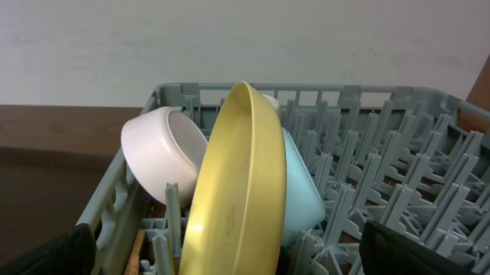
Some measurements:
For the fingertips to be even with the yellow plate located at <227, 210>, the arm must advance 0.113 m.
Relative to the gripper, the light-blue bowl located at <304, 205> is on the right.
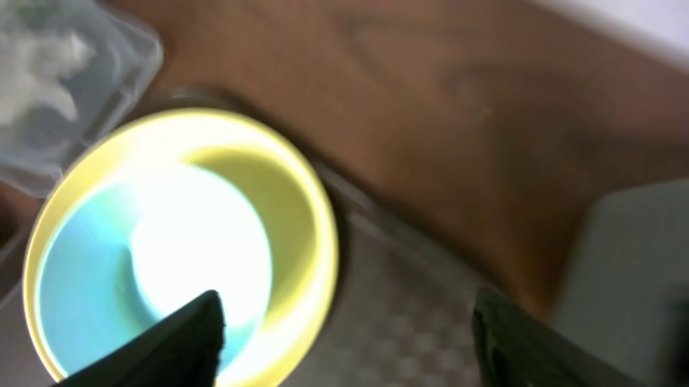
For the fingertips to be even with the light-blue bowl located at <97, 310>, the arm must advance 0.084 m.
Relative to the gripper, the light-blue bowl is on the left.
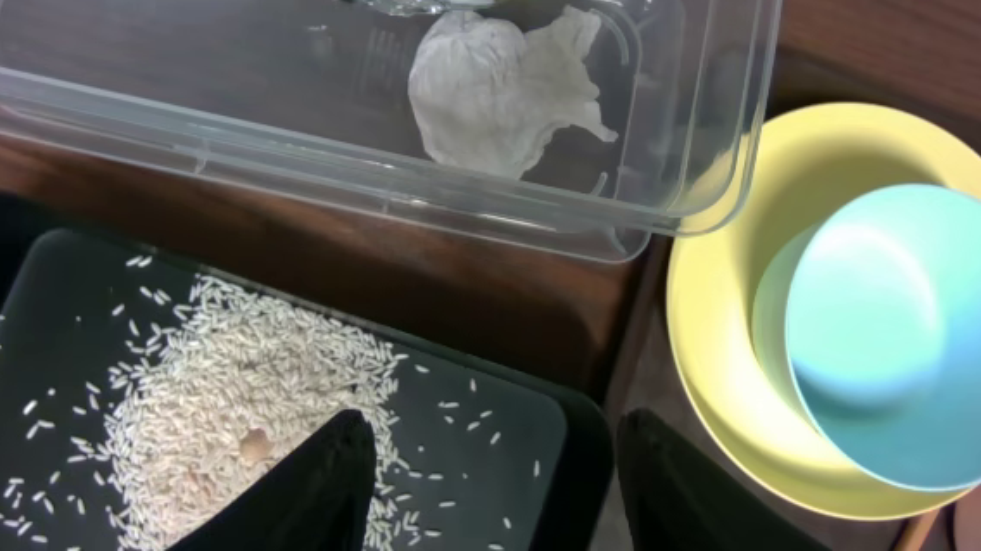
For the fingertips to be even with the black tray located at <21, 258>, the arm must advance 0.141 m.
Relative to the gripper, the bowl located at <895, 316> is on the right.
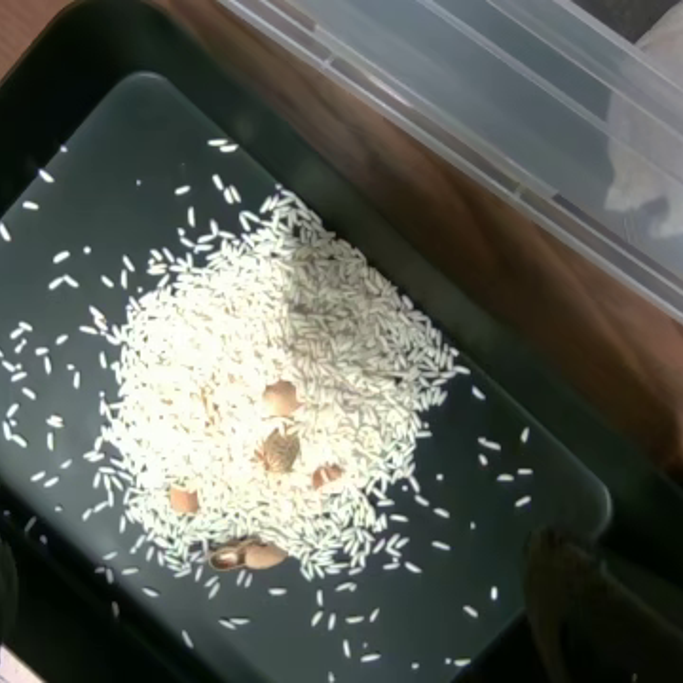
For the fingertips to be even with the black tray located at <112, 40>, the arm must advance 0.162 m.
Relative to the gripper, the black tray located at <112, 40> is on the left.
